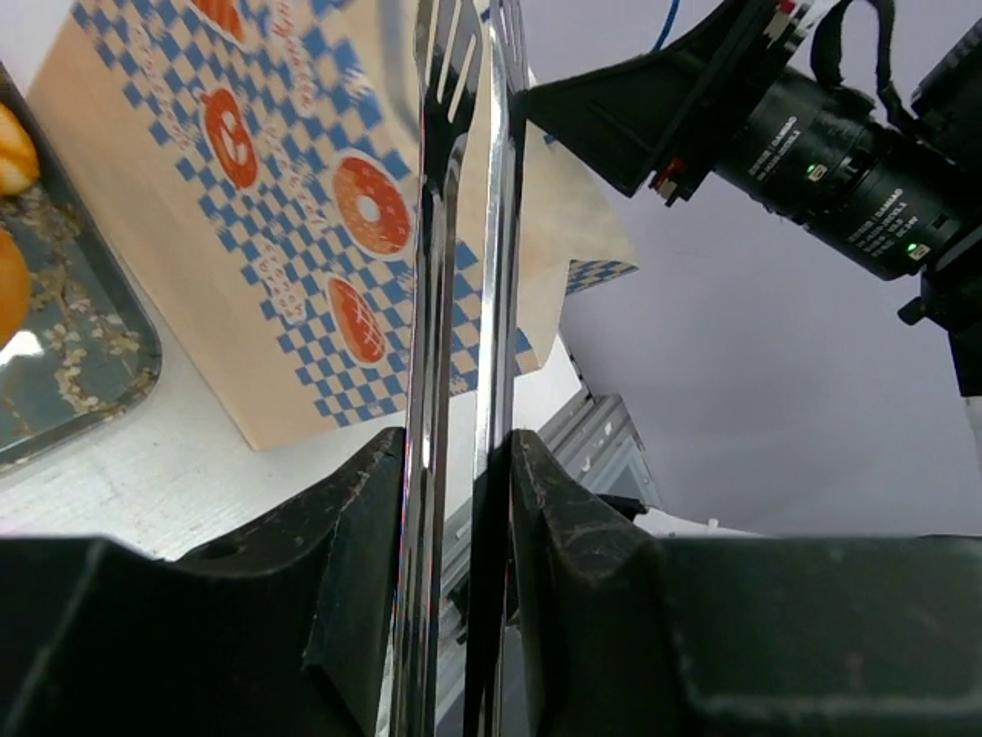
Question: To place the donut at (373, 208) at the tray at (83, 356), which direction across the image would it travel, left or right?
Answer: left

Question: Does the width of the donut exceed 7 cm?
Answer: nope

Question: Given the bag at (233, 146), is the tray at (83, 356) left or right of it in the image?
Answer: left

